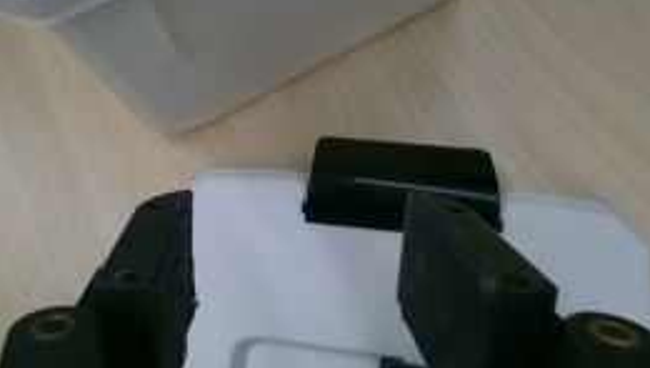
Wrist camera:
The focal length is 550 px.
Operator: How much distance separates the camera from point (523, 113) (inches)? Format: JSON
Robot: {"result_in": 9.6}
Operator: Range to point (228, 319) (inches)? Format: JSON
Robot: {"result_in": 7.7}
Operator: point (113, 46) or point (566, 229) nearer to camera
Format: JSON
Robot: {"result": "point (113, 46)"}
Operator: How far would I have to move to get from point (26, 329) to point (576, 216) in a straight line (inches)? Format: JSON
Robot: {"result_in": 7.5}
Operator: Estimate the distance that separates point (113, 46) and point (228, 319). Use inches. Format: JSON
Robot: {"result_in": 4.0}
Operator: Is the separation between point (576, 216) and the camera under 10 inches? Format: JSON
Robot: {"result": true}
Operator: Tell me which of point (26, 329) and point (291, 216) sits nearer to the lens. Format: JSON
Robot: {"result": "point (26, 329)"}
